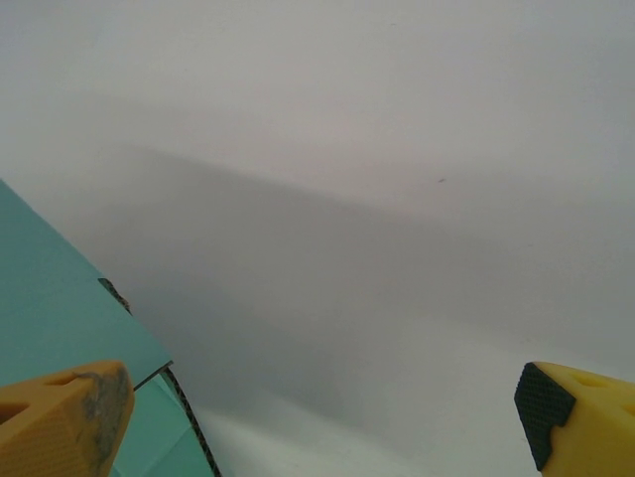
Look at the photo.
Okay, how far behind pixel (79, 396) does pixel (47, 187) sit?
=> 277 millimetres.
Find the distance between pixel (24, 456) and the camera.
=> 64 millimetres.
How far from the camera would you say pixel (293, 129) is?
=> 307 millimetres.
